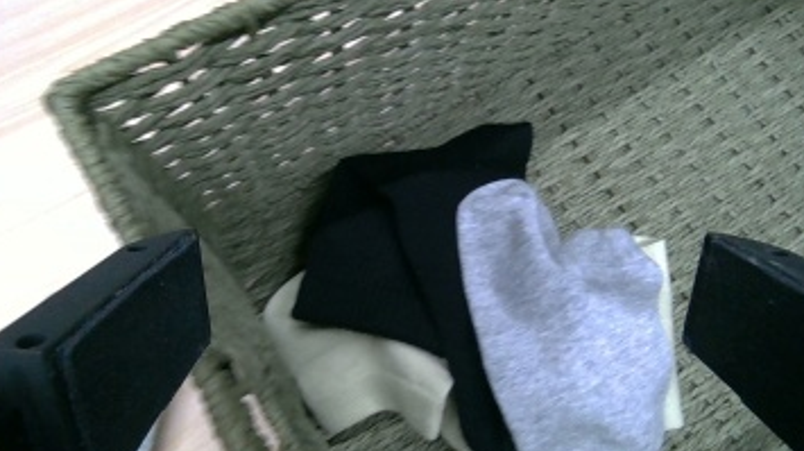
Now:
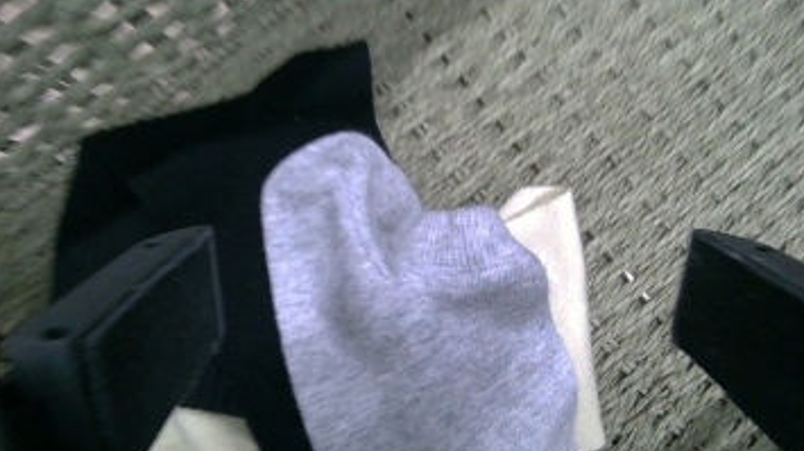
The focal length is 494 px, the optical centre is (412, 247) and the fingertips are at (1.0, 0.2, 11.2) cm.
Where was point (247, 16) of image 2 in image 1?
[445, 98]
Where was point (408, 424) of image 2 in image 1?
[561, 365]
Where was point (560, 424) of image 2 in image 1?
[659, 390]
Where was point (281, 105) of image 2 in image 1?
[470, 156]
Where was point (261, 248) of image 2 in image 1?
[456, 245]
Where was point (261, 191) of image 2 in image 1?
[457, 209]
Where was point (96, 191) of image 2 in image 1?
[347, 193]
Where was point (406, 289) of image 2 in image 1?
[569, 274]
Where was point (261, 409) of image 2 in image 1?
[455, 348]
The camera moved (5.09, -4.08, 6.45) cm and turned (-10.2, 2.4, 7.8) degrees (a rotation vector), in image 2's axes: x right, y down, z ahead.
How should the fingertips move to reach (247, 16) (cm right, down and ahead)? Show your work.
In image 1: (445, 98)
Lens distortion: small
With the camera's turn undone = (445, 98) rotated by (10.2, -2.4, -7.8) degrees = (398, -6)
Parallax in x = 398 - 247 = 151 px
Pixels from centre = 398 - 412 = -14 px
Depth = (focal length * move right - pixels from centre * move ahead) / parallax = (494 * 5.09 - (-14) * 6.45) / 151 = (2514.46 - (-90.3)) / 151 = 2604.76 / 151 = 17.3 cm
Right of the camera = (x - centre x) * depth / focal length = (247 - 412) * 17.3 / 494 = -5.8 cm
Down from the camera = (y - centre y) * depth / focal length = (16 - 247) * 17.3 / 494 = -8.1 cm
From the fingertips = (right, down, depth) - fingertips = (-5.8, -8.1, 17.3) - (1.0, 0.2, 11.2) = (-6.8, -8.3, 6.1) cm
Between the fingers? no
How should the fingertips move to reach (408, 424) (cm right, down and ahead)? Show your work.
In image 1: (561, 365)
Lens distortion: small
With the camera's turn undone = (561, 365) rotated by (10.2, -2.4, -7.8) degrees = (544, 255)
Parallax in y = 255 - 424 = -169 px
Pixels from centre = 255 - 247 = 8 px
Depth = (focal length * move down - pixels from centre * move ahead) / parallax = (494 * (-4.08) - 8 * 6.45) / (-169) = (-2015.52 - 51.6) / (-169) = -2067.12 / (-169) = 12.2 cm
Right of the camera = (x - centre x) * depth / focal length = (408 - 412) * 12.2 / 494 = -0.1 cm
Down from the camera = (y - centre y) * depth / focal length = (424 - 247) * 12.2 / 494 = 4.4 cm
From the fingertips = (right, down, depth) - fingertips = (-0.1, 4.4, 12.2) - (1.0, 0.2, 11.2) = (-1.1, 4.2, 1.0) cm
Between the fingers? no
